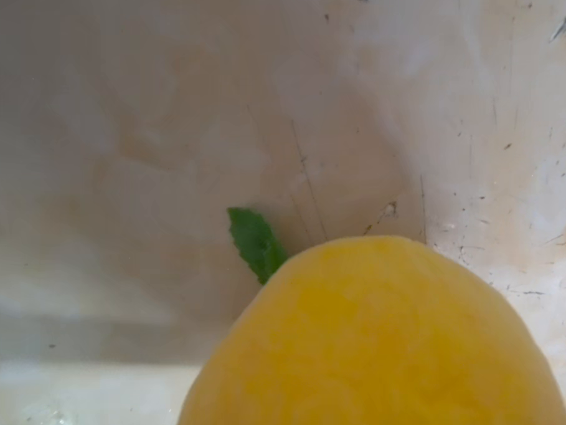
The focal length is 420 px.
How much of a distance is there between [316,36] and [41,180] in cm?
6.2

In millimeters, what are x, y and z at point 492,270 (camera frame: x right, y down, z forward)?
(66, 17, 120)

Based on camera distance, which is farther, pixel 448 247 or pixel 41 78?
pixel 448 247

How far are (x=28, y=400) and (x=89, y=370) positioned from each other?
16mm

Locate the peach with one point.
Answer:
(375, 412)

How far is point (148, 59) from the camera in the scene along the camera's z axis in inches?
3.58

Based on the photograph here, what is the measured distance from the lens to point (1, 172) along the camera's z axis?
9.7 centimetres

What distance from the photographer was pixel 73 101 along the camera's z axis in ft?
0.30

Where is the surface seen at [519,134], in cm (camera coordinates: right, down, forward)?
(6.3, -2.0, 10.3)

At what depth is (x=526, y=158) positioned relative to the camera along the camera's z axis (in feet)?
0.35

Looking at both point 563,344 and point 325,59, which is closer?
point 325,59

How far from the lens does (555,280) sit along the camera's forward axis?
125 mm

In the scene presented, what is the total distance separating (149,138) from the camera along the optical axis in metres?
0.10

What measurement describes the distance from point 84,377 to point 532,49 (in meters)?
0.14

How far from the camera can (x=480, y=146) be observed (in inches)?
4.06

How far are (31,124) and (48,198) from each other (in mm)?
14

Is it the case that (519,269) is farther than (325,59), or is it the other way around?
(519,269)

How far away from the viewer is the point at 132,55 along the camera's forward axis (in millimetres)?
90
